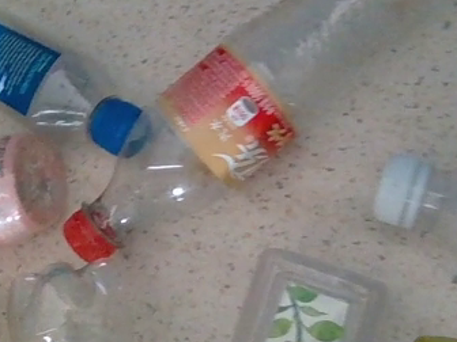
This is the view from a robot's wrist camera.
Question: open gripper how much for the red Chinese-lettered label located at (223,110)? Reply in plain English.
Answer: About 0.045 m.

Question: Seen from the camera, which is farther off, the red Chinese-lettered label located at (223,110) or the blue label located at (3,63)? Reply in plain English.
Answer: The blue label is the farther one.

Question: How far does the blue label located at (3,63) sit from the red Chinese-lettered label located at (223,110)? Reply in plain English.
Answer: The distance is about 0.142 m.

